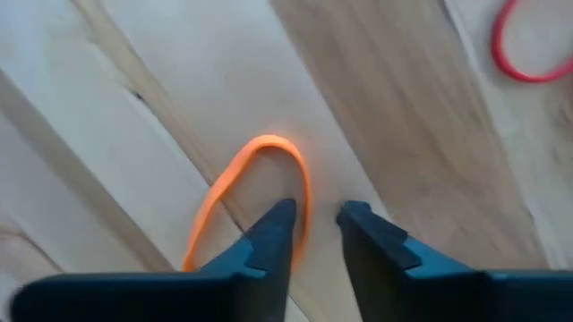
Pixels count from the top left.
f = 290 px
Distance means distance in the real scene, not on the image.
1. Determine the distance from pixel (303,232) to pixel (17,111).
Around 9.9 centimetres.
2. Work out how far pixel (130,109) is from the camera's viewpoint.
Around 8.9 centimetres.
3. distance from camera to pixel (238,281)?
Around 3.5 centimetres.
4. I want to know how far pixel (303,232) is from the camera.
Around 10.2 centimetres.
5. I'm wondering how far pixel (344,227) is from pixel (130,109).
Around 7.7 centimetres.
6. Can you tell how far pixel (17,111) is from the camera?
Around 9.0 centimetres.
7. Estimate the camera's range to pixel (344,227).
Around 9.5 centimetres.
